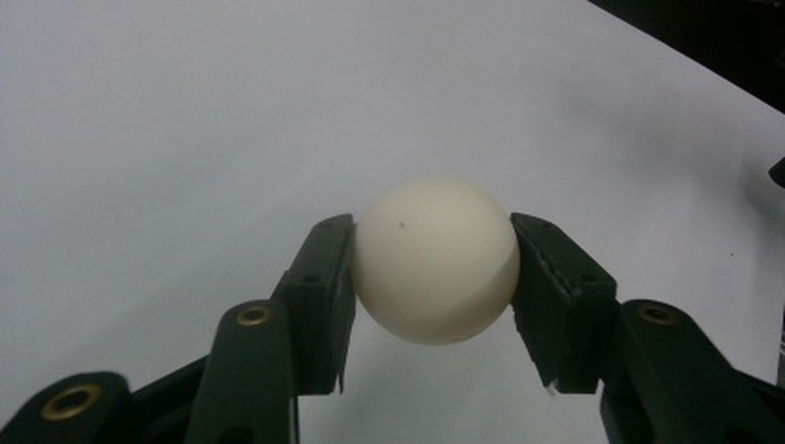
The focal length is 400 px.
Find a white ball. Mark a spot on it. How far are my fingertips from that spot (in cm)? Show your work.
Where the fingertips would meet: pixel (426, 248), depth ~ 11.4 cm
White ball: pixel (434, 258), depth ~ 7.4 cm
Ahead = object depth - fingertip depth = 7.4 - 11.4 = -4.0 cm
Right of the fingertips ~ -0.2 cm
Down from the fingertips ~ -0.1 cm
Straight-line distance = sqrt(ahead**2 + right**2 + down**2) = sqrt((-4.0)**2 + (-0.2)**2 + (-0.1)**2) = 4.0 cm
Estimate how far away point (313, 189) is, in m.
0.201
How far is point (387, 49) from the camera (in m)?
0.284
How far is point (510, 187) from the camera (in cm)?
23.5
